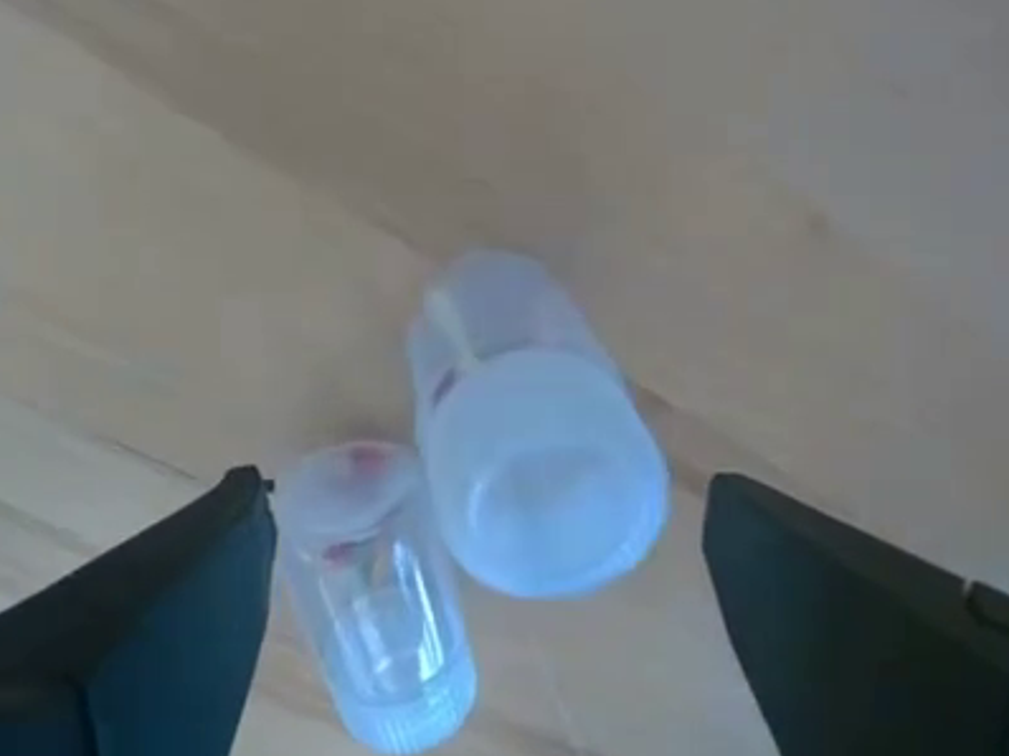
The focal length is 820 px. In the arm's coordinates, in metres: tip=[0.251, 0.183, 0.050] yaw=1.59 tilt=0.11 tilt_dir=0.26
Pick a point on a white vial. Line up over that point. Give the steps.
White vial: pixel (363, 561)
Going straight down, the gripper lands at: (495, 488)
Error right in the picture ≈ -0.021 m
Error up in the picture ≈ -0.050 m
Picture right, in the arm's axes = (cos(yaw), sin(yaw)) = (cos(1.59), sin(1.59)) = (-0.019, 1.000)
Picture up, in the arm's axes = (-sin(yaw), cos(yaw)) = (-1.000, -0.019)
Move = error right × picture right + error up × picture up = -0.021 × (-0.019, 1.000) + (-0.050) × (-1.000, -0.019) = (0.050, -0.020) m
Goal = tip + move = (0.251, 0.183) + (0.050, -0.020) = (0.301, 0.163) m
Distance to move = √(0.050² + (-0.020)²) = 0.054 m
Already lined up (within 0.02 m)? 0.054 ≥ 0.02, so no
